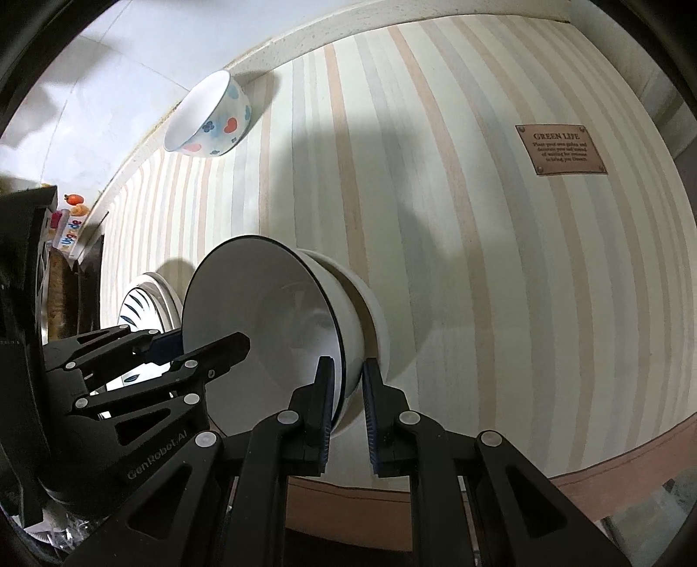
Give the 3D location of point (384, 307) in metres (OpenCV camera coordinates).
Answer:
(0.027, 0.008, 0.186)

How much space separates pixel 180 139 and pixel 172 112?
0.372 feet

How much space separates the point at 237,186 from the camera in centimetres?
24.9

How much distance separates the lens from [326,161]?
0.209 m

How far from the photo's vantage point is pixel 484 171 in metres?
0.160

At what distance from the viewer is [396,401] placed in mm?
88

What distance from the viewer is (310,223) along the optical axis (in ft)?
0.694

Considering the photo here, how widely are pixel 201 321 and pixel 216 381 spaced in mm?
38

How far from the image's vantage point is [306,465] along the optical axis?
0.065m

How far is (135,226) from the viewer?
353 mm

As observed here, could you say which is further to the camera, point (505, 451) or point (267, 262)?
point (267, 262)

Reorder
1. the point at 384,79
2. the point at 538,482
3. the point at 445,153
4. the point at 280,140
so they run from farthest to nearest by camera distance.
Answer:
1. the point at 280,140
2. the point at 384,79
3. the point at 445,153
4. the point at 538,482

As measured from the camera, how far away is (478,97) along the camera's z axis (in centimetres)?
15.9

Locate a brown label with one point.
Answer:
(562,150)

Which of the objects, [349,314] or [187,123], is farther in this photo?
[187,123]

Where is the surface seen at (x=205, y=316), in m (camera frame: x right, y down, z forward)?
(-0.086, 0.013, 0.149)

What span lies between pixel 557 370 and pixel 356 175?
208 mm

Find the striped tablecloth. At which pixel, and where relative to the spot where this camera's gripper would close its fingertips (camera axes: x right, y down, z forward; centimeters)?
[478, 261], offset (8.7, -6.0, 3.3)

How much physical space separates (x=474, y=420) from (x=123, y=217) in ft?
2.072
